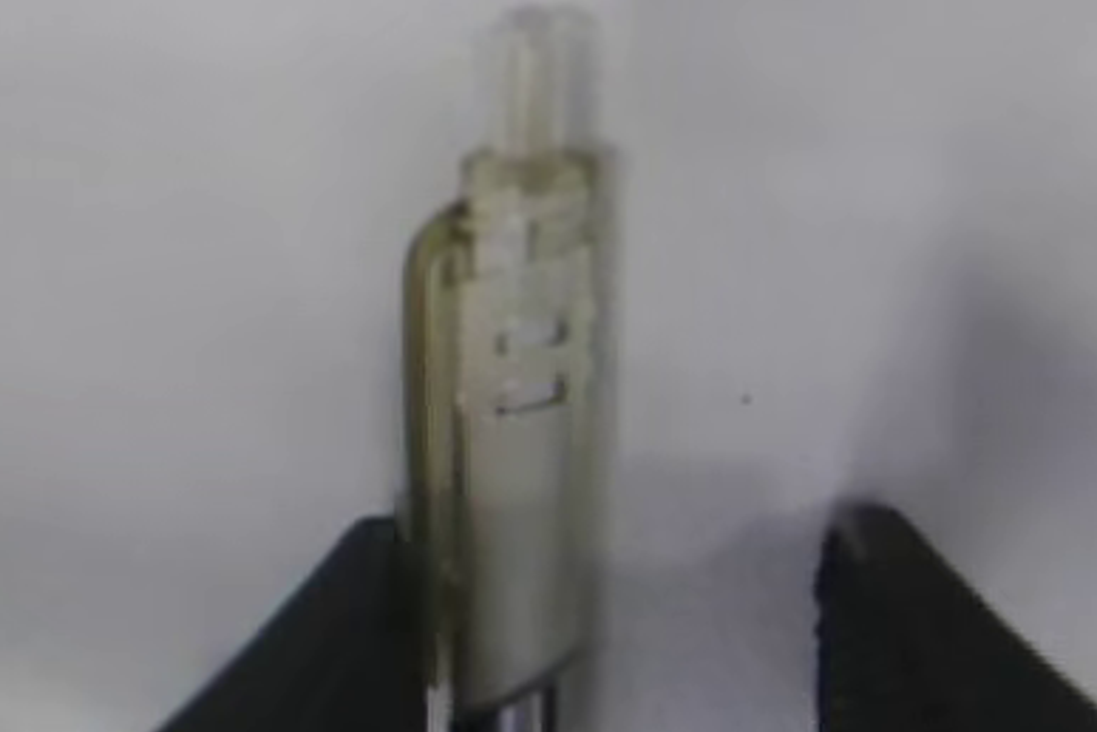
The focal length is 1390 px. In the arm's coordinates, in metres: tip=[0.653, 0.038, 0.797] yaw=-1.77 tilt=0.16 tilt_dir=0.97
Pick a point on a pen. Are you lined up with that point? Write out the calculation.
Pen: at (517, 571)
Spot straight below the gripper: (613, 552)
Gap right in the picture ≈ -0.007 m
Gap up in the picture ≈ 0.003 m
Picture right, in the arm's axes = (cos(yaw), sin(yaw)) = (cos(-1.77), sin(-1.77)) = (-0.198, -0.980)
Picture up, in the arm's axes = (-sin(yaw), cos(yaw)) = (0.980, -0.198)
Move = gap right × picture right + gap up × picture up = -0.007 × (-0.198, -0.980) + 0.003 × (0.980, -0.198) = (0.004, 0.006) m
Goal = tip + move = (0.653, 0.038) + (0.004, 0.006) = (0.657, 0.044) m
Length of the move = √(0.004² + 0.006²) = 0.007 m
Lined up (within 0.02 m)? 0.007 < 0.02, so yes
